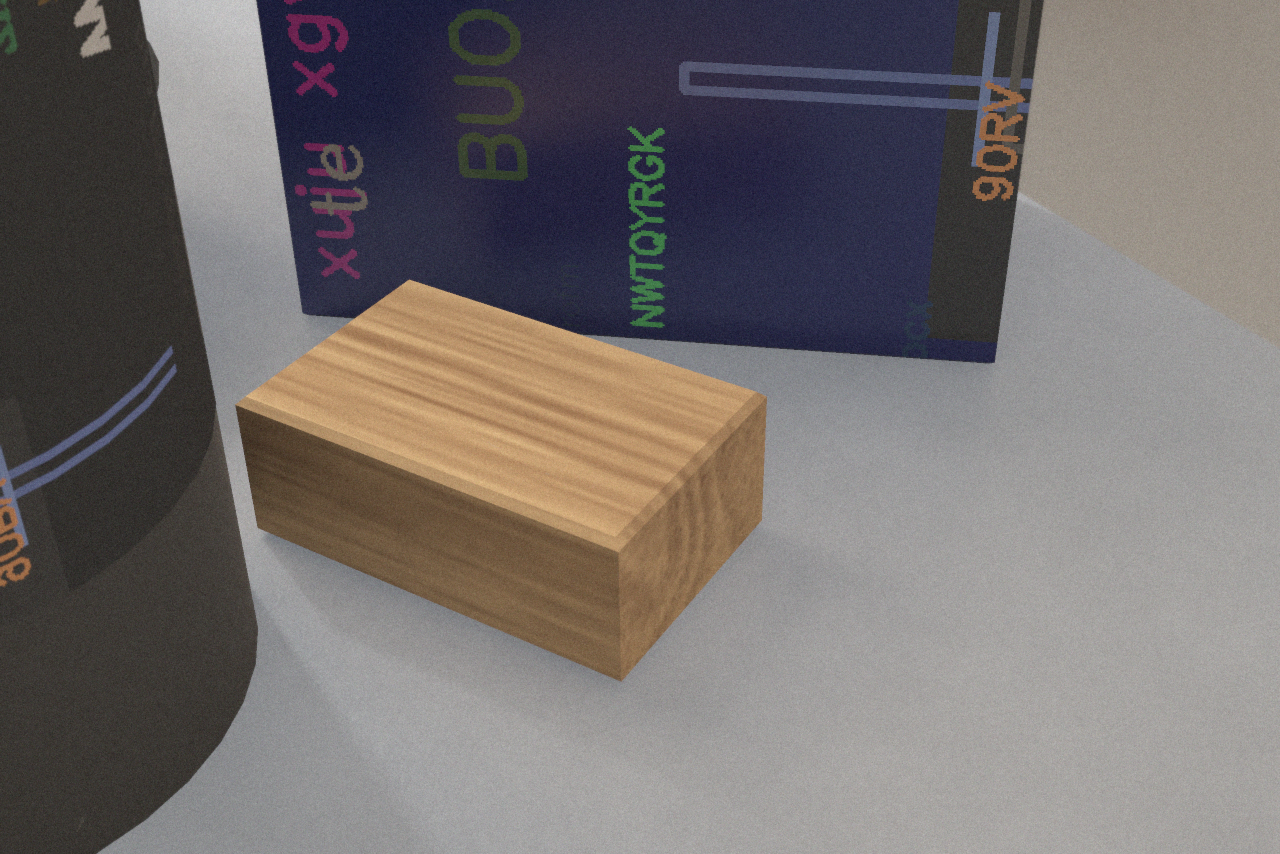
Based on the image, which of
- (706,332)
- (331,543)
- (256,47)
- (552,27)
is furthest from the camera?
(256,47)

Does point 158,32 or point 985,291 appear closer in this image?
point 985,291

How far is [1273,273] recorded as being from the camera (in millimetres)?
2121

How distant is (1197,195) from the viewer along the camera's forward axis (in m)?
2.294

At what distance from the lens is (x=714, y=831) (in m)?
0.213

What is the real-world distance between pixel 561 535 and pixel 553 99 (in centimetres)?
9.1

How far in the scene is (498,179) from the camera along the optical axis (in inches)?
11.54

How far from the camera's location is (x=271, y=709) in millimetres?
232

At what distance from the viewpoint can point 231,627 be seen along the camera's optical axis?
0.226 meters

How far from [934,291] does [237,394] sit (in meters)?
0.124

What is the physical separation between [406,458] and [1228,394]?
14.8 centimetres

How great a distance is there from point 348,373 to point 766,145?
8.1 centimetres

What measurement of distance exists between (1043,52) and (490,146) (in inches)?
100.92

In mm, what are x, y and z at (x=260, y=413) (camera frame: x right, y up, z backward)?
(-56, 2, -247)

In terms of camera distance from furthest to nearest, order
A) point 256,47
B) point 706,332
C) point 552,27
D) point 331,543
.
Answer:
point 256,47, point 706,332, point 552,27, point 331,543

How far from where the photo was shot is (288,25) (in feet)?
0.925

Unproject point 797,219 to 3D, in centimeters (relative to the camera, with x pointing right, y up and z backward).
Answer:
(2.7, 3.6, -28.9)

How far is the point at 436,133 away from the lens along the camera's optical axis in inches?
11.40

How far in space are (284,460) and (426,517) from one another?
26 mm

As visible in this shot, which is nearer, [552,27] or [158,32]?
[552,27]

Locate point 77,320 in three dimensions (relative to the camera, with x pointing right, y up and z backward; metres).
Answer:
(-0.060, 0.011, -0.179)

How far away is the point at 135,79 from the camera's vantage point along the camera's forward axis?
18.5 cm
